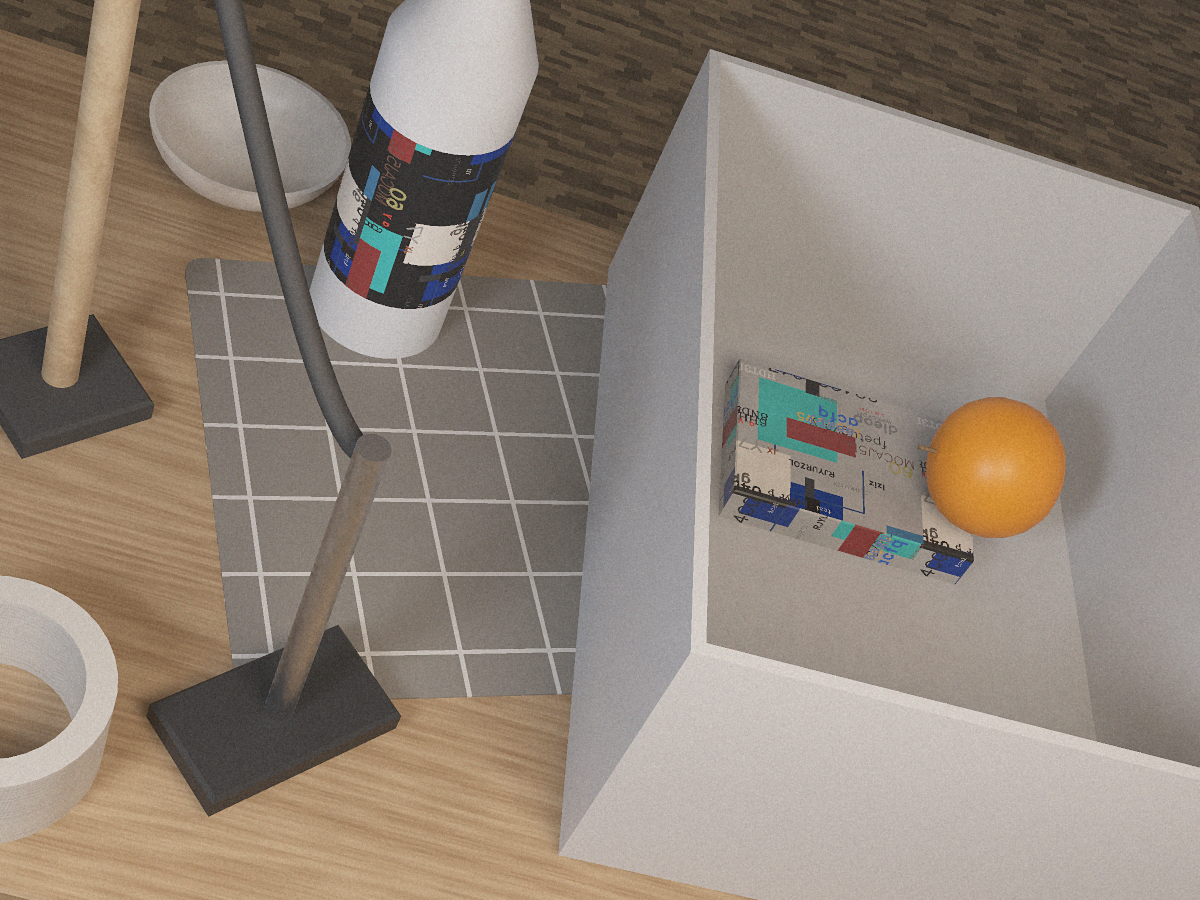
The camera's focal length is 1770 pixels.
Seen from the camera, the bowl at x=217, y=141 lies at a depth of one hundred three centimetres.
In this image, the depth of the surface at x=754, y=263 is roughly one hundred six centimetres.
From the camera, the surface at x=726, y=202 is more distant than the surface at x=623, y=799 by twenty-six centimetres.
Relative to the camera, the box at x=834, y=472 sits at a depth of ninety-nine centimetres.
